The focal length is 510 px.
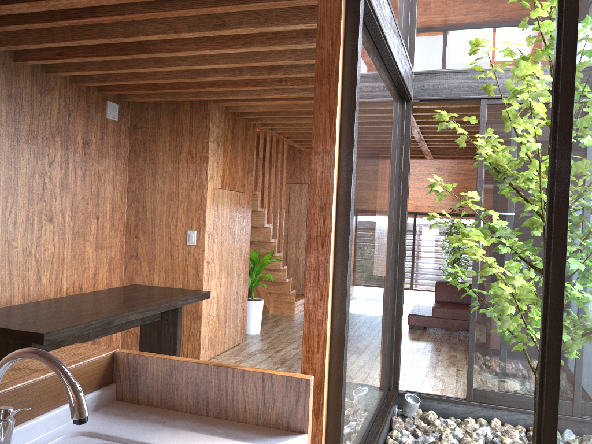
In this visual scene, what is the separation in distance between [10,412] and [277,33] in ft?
8.08

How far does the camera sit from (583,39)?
1.77m

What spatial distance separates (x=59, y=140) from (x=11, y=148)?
1.48 feet

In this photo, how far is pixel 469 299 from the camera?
6.62 m

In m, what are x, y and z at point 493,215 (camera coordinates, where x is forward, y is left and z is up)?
(3.17, -1.17, 0.06)

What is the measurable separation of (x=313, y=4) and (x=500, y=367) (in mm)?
2857

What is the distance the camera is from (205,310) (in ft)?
14.9

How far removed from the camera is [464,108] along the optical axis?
4406mm

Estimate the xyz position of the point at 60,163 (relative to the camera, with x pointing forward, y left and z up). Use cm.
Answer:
(394, 188, 47)

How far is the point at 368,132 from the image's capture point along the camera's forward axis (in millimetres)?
2694

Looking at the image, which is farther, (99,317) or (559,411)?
(99,317)

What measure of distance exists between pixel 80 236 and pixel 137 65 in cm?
152

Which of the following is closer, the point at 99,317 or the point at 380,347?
the point at 99,317

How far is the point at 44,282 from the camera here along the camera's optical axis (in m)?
3.85

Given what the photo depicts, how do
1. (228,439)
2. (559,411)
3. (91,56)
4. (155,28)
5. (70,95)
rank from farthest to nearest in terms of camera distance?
1. (70,95)
2. (91,56)
3. (155,28)
4. (559,411)
5. (228,439)

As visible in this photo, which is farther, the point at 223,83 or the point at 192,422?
the point at 223,83

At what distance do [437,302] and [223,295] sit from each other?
10.4 feet

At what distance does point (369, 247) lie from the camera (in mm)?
2870

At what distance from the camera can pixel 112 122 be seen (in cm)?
449

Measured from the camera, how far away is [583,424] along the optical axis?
177 cm

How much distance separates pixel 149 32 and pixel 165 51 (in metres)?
0.29

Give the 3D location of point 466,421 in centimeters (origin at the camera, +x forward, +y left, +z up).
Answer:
(377, -120, -144)

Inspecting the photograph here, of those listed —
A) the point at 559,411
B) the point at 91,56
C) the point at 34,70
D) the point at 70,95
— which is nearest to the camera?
the point at 559,411
